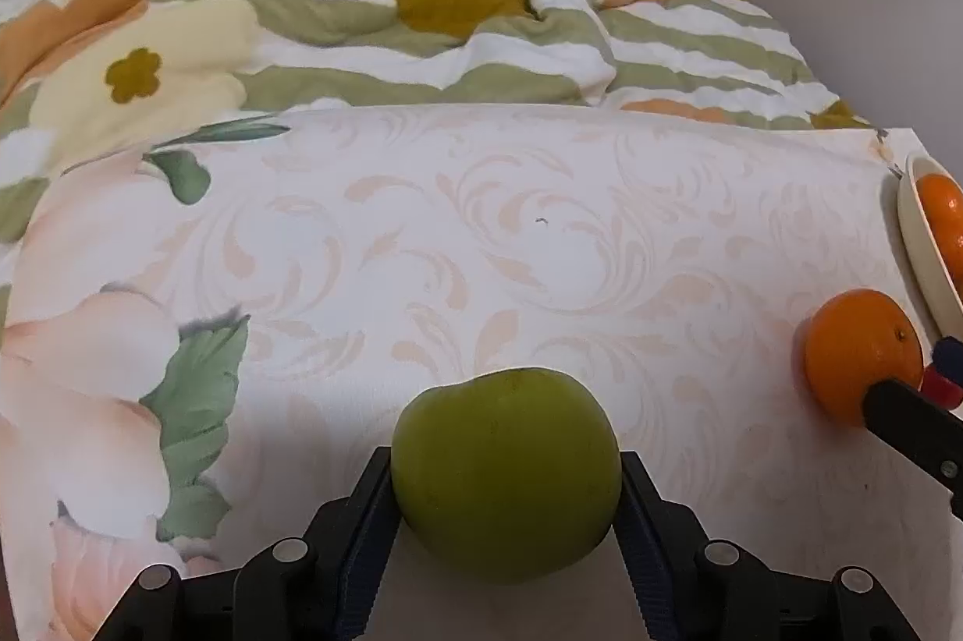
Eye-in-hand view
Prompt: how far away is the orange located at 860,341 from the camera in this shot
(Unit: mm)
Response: 144 mm from the camera.

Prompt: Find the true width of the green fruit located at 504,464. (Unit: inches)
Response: My estimate is 1.8 in.

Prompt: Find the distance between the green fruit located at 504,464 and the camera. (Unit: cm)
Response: Somewhere near 8.5 cm.

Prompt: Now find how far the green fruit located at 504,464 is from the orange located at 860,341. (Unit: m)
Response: Roughly 0.145 m.

